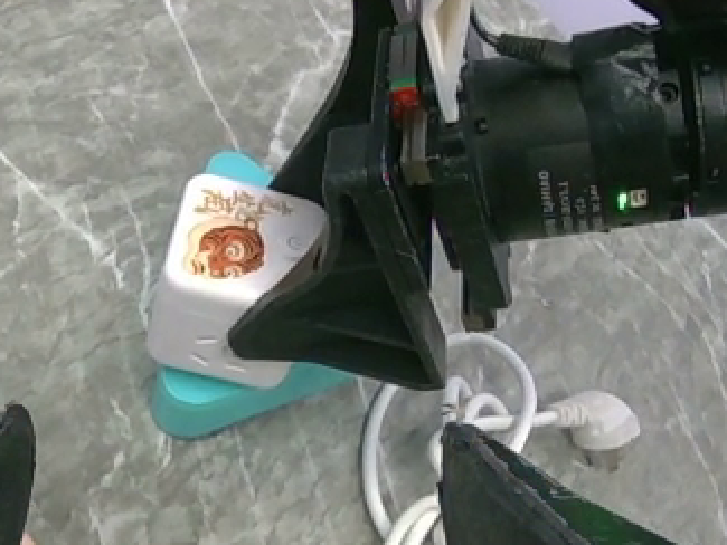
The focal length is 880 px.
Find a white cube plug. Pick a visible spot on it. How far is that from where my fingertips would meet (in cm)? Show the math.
Where the fingertips would meet: pixel (235, 438), depth ≈ 14.9 cm
White cube plug: pixel (240, 237), depth ≈ 31.7 cm
Forward = object depth - fingertip depth = 31.7 - 14.9 = 16.8 cm
Right of the fingertips ≈ -0.5 cm
Down from the fingertips ≈ -5.2 cm
Total distance = sqrt(forward^2 + right^2 + down^2) = sqrt(16.8^2 + (-0.5)^2 + (-5.2)^2) = 17.6 cm
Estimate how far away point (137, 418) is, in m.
0.38
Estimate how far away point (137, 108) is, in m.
0.48
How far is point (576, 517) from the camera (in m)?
0.10
